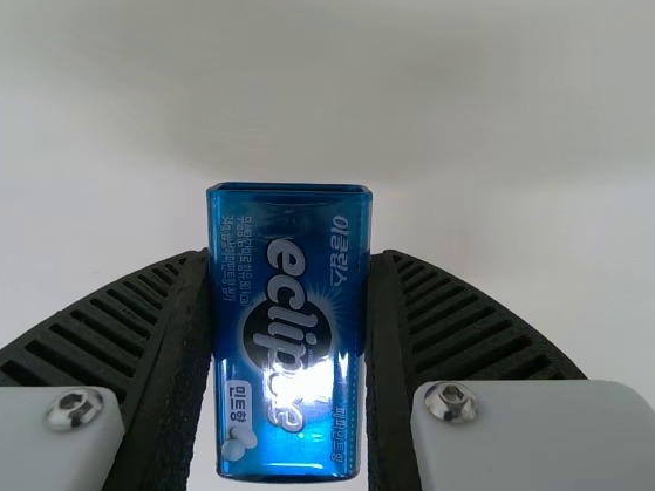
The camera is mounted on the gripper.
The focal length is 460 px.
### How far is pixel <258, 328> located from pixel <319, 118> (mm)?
Approx. 101 millimetres

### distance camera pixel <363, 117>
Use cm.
Approx. 18.0 centimetres

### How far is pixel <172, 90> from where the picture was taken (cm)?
Approx. 18.2 centimetres

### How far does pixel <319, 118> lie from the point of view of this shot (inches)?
Approx. 7.1 inches

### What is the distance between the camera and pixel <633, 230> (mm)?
Approx. 182 millimetres

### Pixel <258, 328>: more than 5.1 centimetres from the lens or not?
Yep

